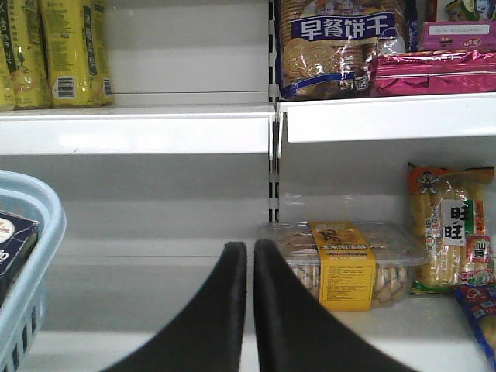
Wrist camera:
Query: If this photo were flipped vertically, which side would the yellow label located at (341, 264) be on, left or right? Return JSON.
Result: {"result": "right"}
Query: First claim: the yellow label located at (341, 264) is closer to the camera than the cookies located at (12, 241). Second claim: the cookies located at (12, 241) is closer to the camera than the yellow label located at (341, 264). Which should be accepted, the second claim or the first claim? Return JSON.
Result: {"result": "the second claim"}
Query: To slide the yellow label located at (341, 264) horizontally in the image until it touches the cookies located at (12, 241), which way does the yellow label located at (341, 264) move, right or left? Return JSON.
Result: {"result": "left"}
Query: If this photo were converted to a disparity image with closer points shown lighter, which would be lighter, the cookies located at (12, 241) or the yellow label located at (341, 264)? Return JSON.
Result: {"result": "the cookies"}
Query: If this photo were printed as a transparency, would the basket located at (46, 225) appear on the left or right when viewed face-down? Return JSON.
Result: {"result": "right"}
